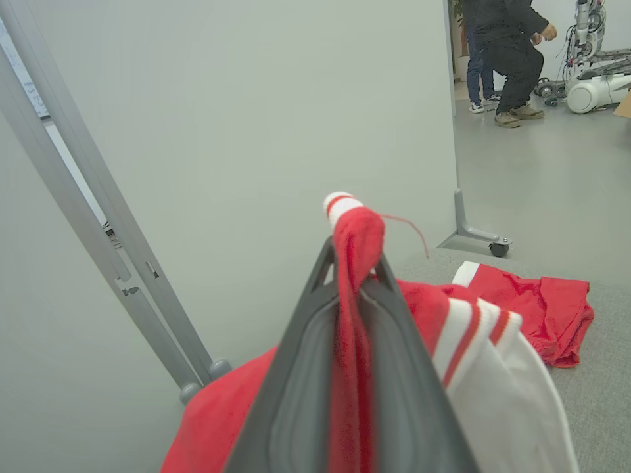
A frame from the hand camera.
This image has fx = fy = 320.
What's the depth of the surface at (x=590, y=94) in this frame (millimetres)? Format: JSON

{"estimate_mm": 2071}

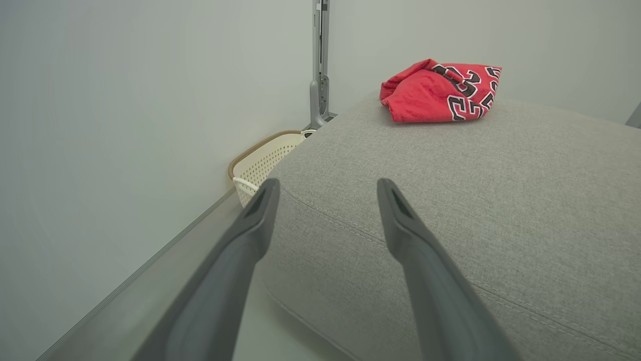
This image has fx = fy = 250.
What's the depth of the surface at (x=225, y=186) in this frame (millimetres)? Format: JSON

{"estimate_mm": 657}

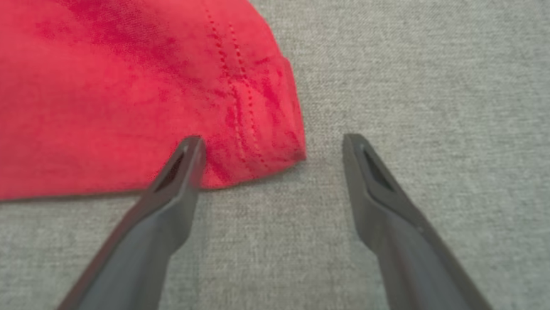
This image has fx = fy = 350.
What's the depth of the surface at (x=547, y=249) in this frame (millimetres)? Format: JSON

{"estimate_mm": 107}

